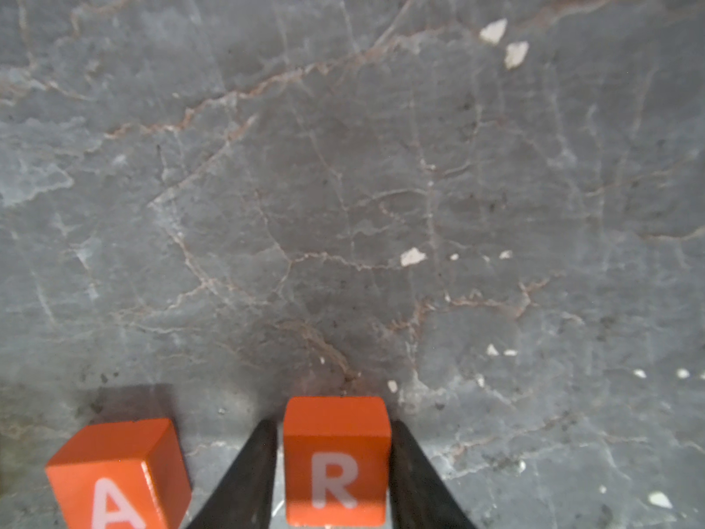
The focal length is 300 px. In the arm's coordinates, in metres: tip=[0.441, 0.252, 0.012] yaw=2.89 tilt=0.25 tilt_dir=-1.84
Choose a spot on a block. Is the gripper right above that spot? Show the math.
Block: at (337, 430)
Spot straight below the gripper: (337, 433)
Gap right in the image ~ 0.000 m
Gap up in the image ~ 0.011 m
Image right, in the arm's axes = (cos(yaw), sin(yaw)) = (cos(2.89), sin(2.89)) = (-0.969, 0.249)
Image up, in the arm's axes = (-sin(yaw), cos(yaw)) = (-0.249, -0.969)
Move = gap right * image right + gap up * image up = 0.000 * (-0.969, 0.249) + 0.011 * (-0.249, -0.969) = (-0.003, -0.011) m
New position = tip + move = (0.441, 0.252) + (-0.003, -0.011) = (0.438, 0.241) m
Length of the move = sqrt((-0.003)**2 + (-0.011)**2) = 0.011 m
Lined up (within 0.02 m)? 0.011 < 0.02, so yes
